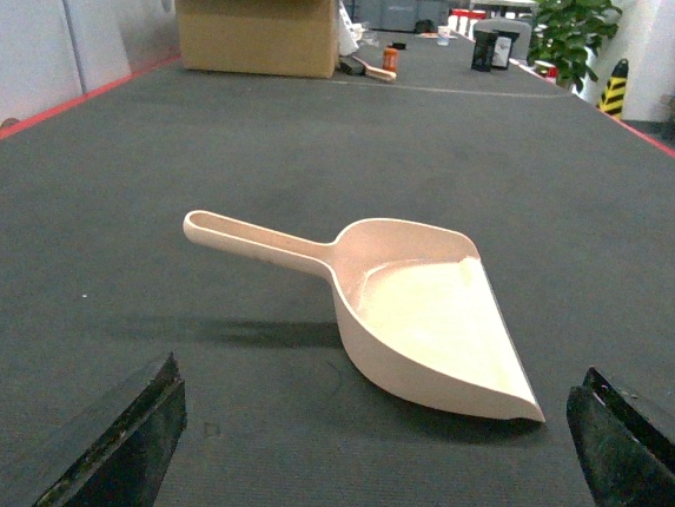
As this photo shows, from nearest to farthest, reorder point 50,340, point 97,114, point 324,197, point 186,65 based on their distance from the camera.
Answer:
point 50,340 < point 324,197 < point 97,114 < point 186,65

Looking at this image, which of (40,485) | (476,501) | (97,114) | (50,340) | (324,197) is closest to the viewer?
(40,485)

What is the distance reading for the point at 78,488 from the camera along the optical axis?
0.07m

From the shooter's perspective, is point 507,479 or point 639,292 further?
point 639,292

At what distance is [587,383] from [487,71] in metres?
1.92

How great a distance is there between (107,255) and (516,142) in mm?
791

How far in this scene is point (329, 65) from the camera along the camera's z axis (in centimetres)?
149.1

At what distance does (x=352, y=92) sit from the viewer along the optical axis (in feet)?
4.57

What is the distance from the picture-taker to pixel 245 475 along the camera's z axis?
29.6cm

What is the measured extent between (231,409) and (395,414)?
4.65 inches

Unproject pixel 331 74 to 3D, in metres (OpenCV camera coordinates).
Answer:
(-0.018, -0.585, 1.552)

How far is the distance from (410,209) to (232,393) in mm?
393

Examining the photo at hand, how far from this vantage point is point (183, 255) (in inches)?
20.84

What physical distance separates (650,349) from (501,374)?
149 mm

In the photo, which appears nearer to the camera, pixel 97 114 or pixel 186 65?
pixel 97 114

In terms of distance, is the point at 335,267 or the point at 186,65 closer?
the point at 335,267

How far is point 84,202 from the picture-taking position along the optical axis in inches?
25.54

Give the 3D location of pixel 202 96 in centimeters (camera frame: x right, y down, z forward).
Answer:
(-36.8, -43.0, 130.0)

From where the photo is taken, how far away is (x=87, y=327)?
415 millimetres

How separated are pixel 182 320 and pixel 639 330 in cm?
41.8

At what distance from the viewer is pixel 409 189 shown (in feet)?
2.38

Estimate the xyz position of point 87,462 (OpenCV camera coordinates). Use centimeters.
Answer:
(-3.7, 3.1, 7.1)

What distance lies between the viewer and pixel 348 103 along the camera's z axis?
49.68 inches
